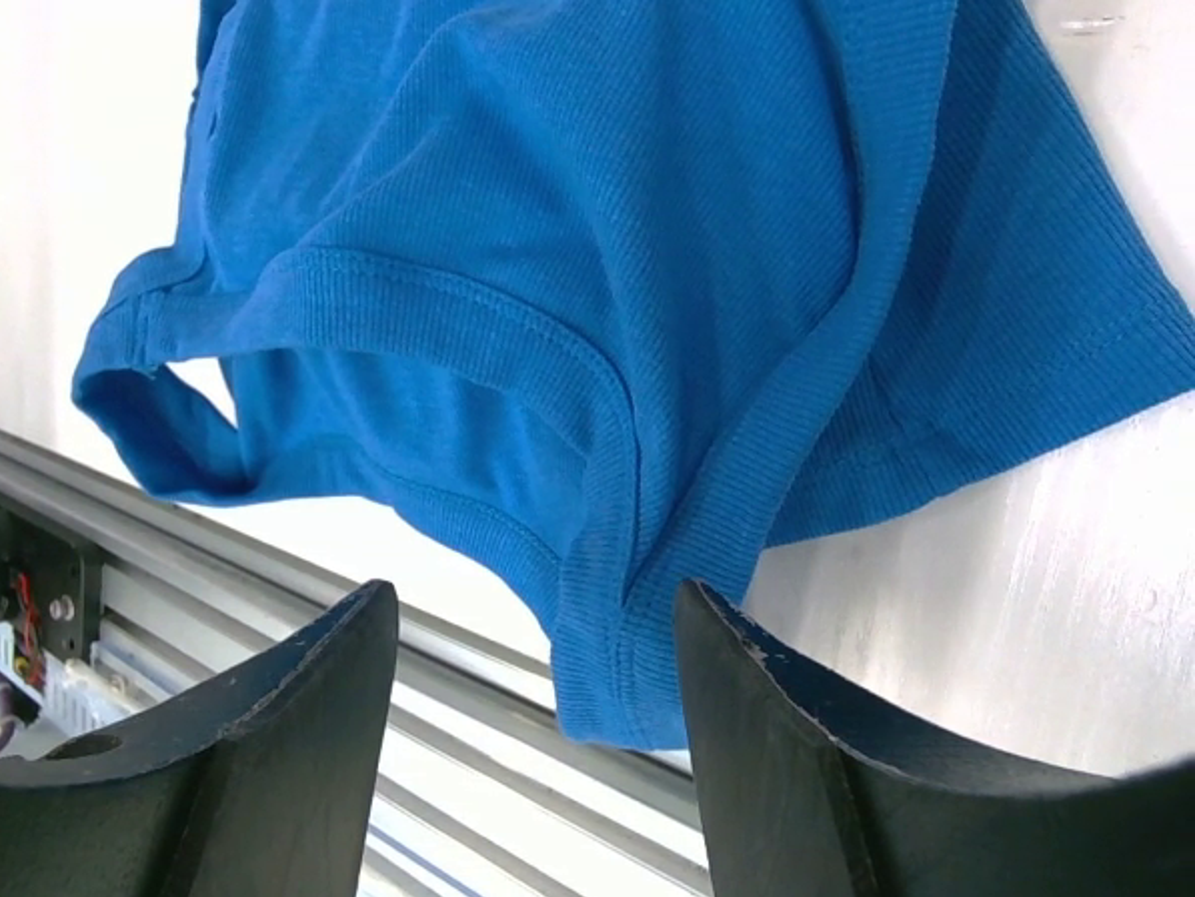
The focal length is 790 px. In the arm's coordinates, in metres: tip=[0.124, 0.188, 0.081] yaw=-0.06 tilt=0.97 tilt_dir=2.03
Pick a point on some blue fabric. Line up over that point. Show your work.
Blue fabric: pixel (641, 291)
Going straight down, the gripper lands at: (619, 570)
Error right in the image ≈ 0.007 m
Error up in the image ≈ 0.060 m
Image right, in the arm's axes = (cos(yaw), sin(yaw)) = (cos(-0.06), sin(-0.06)) = (0.998, -0.060)
Image up, in the arm's axes = (-sin(yaw), cos(yaw)) = (0.060, 0.998)
Move = error right × image right + error up × image up = 0.007 × (0.998, -0.060) + 0.060 × (0.060, 0.998) = (0.011, 0.059) m
New position = tip + move = (0.124, 0.188) + (0.011, 0.059) = (0.135, 0.247) m
Distance to move = √(0.011² + 0.059²) = 0.060 m
Lined up already (within 0.02 m)? 0.060 ≥ 0.02, so no
